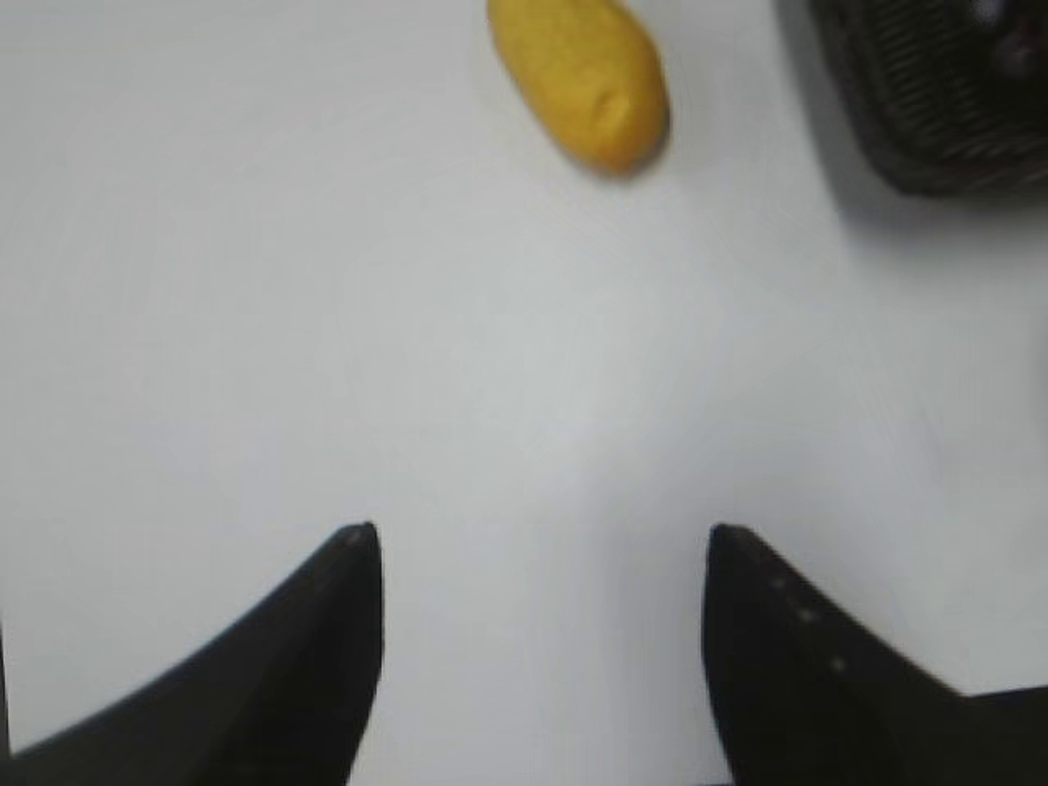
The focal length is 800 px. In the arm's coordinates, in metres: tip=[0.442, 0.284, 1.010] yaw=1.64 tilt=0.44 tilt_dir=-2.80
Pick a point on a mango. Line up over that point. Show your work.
Mango: at (582, 81)
Going straight down, the gripper lands at: (598, 465)
Gap right in the image: about -0.007 m
Gap up in the image: about 0.161 m
Image right, in the arm's axes = (cos(yaw), sin(yaw)) = (cos(1.64), sin(1.64)) = (-0.069, 0.998)
Image up, in the arm's axes = (-sin(yaw), cos(yaw)) = (-0.998, -0.069)
Move = gap right * image right + gap up * image up = -0.007 * (-0.069, 0.998) + 0.161 * (-0.998, -0.069) = (-0.160, -0.018) m
Goal = tip + move = (0.442, 0.284) + (-0.160, -0.018) = (0.282, 0.266) m
Distance to move = sqrt((-0.160)^2 + (-0.018)^2) = 0.161 m
Lined up already (within 0.02 m)? 0.161 >= 0.02, so no
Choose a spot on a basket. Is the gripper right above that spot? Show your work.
Basket: at (916, 113)
Going straight down, the gripper lands at: (598, 465)
Gap right in the image: about 0.119 m
Gap up in the image: about 0.137 m
Image right, in the arm's axes = (cos(yaw), sin(yaw)) = (cos(1.64), sin(1.64)) = (-0.069, 0.998)
Image up, in the arm's axes = (-sin(yaw), cos(yaw)) = (-0.998, -0.069)
Move = gap right * image right + gap up * image up = 0.119 * (-0.069, 0.998) + 0.137 * (-0.998, -0.069) = (-0.145, 0.109) m
Goal = tip + move = (0.442, 0.284) + (-0.145, 0.109) = (0.297, 0.393) m
Distance to move = sqrt((-0.145)^2 + 0.109^2) = 0.181 m
Lined up (within 0.02 m)? 0.181 >= 0.02, so no
